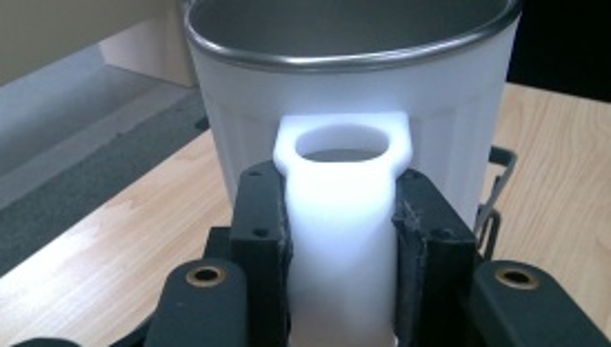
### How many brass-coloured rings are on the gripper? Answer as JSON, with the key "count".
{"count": 2}

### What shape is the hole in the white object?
The hole looks oval.

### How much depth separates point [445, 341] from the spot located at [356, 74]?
The additional distance from the camera to the spot located at [356, 74], beyond point [445, 341], is 0.9 inches.

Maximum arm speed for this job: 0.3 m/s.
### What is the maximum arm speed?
The maximum arm speed is 0.3 m/s.

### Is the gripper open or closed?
The gripper is closed around a white object.

